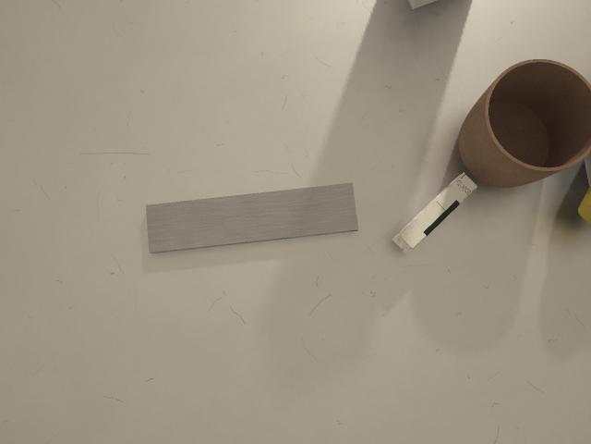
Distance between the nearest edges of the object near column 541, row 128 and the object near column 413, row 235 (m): 0.009
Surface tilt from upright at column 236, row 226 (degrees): 90
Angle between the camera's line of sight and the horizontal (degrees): 82
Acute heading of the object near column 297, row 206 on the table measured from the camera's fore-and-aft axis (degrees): 83
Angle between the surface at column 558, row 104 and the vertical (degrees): 2
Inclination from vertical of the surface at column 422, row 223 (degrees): 89
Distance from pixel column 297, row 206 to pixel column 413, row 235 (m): 0.067
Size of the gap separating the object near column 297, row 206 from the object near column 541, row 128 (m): 0.067
